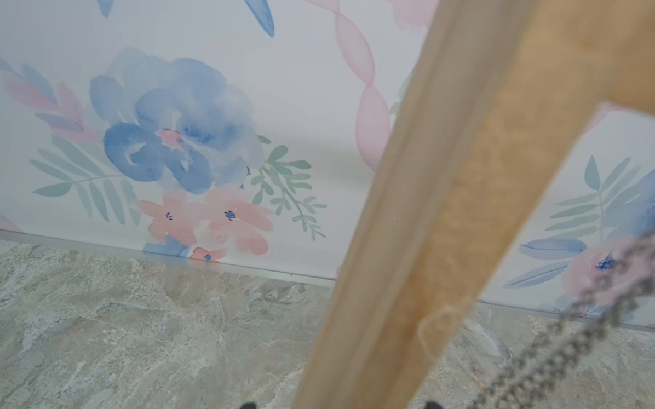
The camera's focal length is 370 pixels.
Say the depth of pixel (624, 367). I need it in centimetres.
About 46.0 centimetres.
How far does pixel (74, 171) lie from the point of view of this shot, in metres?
About 0.385 metres.
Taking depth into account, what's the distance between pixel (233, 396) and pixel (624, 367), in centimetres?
About 48.9 centimetres.
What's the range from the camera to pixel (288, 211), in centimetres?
About 42.0 centimetres.
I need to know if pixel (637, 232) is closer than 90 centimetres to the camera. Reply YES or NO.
YES.
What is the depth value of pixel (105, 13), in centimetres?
About 30.0 centimetres.
